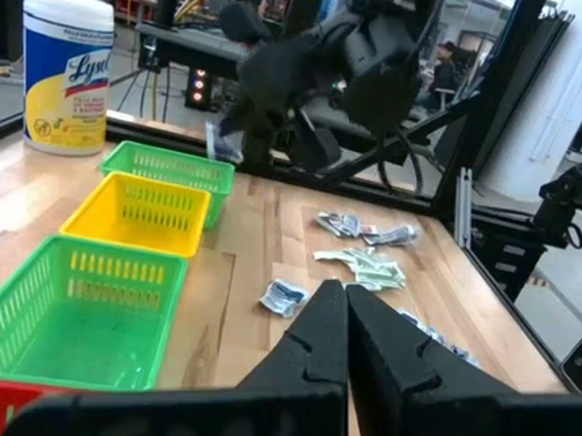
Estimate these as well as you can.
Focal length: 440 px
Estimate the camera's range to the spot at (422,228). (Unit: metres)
About 0.813 m.
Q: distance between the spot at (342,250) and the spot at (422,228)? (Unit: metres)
About 0.245 m.
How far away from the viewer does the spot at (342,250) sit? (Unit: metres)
About 0.640 m.
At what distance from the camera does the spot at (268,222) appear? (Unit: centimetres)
About 67.8 cm.
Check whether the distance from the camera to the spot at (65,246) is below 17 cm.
No.
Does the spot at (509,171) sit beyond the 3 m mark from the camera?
Yes.
